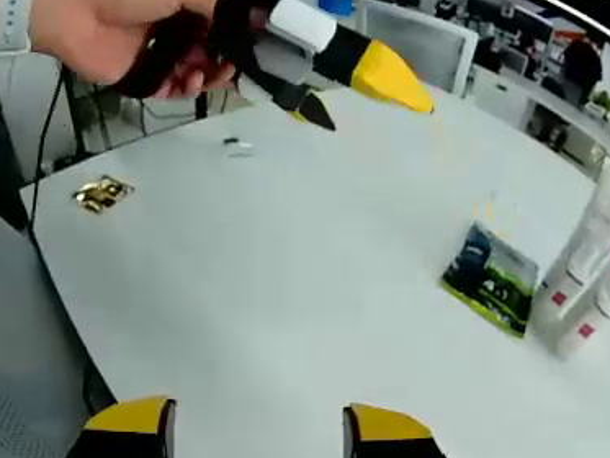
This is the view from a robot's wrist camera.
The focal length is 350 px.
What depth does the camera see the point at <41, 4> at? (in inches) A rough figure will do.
approximately 4 in

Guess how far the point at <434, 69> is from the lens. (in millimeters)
approximately 1092 mm

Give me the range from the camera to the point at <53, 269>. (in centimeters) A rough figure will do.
approximately 27 cm

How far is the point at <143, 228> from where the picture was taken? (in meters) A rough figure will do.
approximately 0.33 m

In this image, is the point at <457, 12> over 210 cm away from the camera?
yes

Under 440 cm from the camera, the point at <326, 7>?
yes

